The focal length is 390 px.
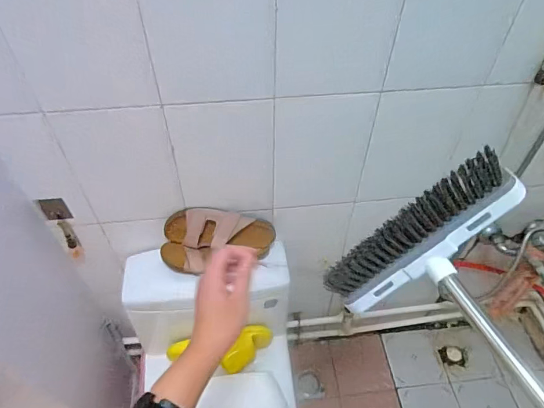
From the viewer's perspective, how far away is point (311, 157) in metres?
0.815

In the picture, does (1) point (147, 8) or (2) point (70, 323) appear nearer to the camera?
(1) point (147, 8)

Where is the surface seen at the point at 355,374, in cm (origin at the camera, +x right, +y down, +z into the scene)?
(28.9, 59.3, 133.6)

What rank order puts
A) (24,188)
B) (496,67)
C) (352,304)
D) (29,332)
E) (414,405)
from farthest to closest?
(414,405) → (29,332) → (24,188) → (496,67) → (352,304)

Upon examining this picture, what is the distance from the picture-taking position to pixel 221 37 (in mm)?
620

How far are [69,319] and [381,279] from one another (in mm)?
926

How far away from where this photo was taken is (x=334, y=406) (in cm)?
128.7

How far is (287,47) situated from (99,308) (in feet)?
2.839

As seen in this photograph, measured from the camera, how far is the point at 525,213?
1.033 metres

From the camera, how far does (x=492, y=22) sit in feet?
2.135

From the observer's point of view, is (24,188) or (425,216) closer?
(425,216)

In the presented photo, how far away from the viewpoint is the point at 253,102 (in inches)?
28.00

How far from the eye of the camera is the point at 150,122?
0.711 meters

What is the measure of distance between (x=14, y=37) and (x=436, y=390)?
1.505m

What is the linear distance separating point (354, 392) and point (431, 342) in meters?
0.351

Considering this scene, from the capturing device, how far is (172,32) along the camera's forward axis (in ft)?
1.973

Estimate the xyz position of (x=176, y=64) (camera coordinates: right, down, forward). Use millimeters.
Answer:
(-159, -231, 638)

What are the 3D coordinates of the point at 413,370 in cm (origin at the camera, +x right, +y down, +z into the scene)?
(50.1, 59.0, 136.2)

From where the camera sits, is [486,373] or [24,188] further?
[486,373]

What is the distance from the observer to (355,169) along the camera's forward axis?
2.759 ft

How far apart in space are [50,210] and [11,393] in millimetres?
488

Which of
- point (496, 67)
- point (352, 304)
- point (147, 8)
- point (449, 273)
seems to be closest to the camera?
point (449, 273)

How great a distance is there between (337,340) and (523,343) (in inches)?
28.01
